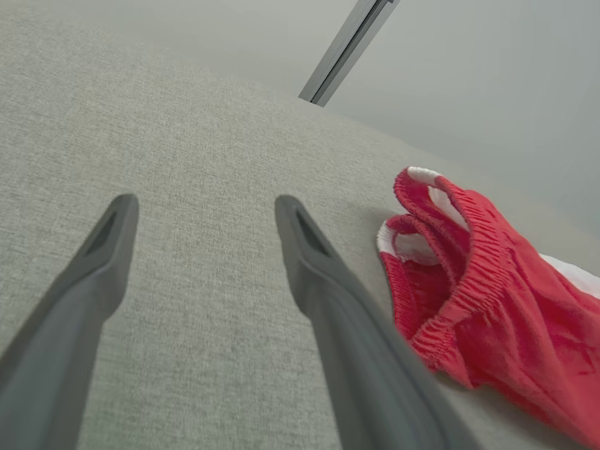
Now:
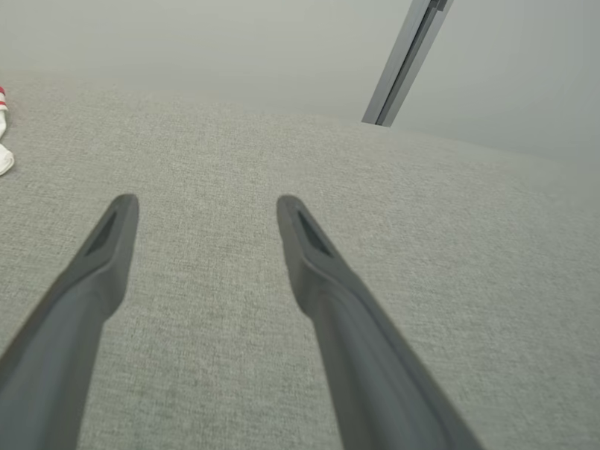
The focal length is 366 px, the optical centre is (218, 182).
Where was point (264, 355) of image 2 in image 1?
[158, 334]
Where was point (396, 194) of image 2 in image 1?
[322, 173]
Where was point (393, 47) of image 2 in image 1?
[341, 29]
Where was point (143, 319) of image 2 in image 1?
[15, 283]
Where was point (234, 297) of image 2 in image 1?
[134, 265]
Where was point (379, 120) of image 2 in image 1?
[314, 97]
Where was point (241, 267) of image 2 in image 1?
[148, 232]
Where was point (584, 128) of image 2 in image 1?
[487, 141]
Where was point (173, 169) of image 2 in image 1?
[86, 108]
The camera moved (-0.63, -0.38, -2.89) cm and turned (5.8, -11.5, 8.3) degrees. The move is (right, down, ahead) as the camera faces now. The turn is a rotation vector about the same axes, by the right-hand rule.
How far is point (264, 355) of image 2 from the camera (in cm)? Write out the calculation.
In image 1: (158, 334)
Lens distortion: small
Without the rotation = (158, 334) rotated by (-5.8, 11.5, -8.3) degrees = (257, 380)
Shift in y = 380 - 355 = 25 px
Pixels from centre = 380 - 182 = 198 px
Depth = (focal length * move down - pixels from centre * move ahead) / shift = (366 * (-0.38) - 198 * (-2.89)) / 25 = (-139.08 - (-572.22)) / 25 = 433.14 / 25 = 17.3 cm
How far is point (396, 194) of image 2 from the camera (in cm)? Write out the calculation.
In image 1: (322, 173)
Lens distortion: small
Without the rotation = (322, 173) rotated by (-5.8, 11.5, -8.3) degrees = (407, 189)
Shift in x = 407 - 396 = 11 px
Pixels from centre = 407 - 218 = 189 px
Depth = (focal length * move right - pixels from centre * move ahead) / shift = (366 * (-0.63) - 189 * (-2.89)) / 11 = (-230.58 - (-546.21)) / 11 = 315.63 / 11 = 28.7 cm
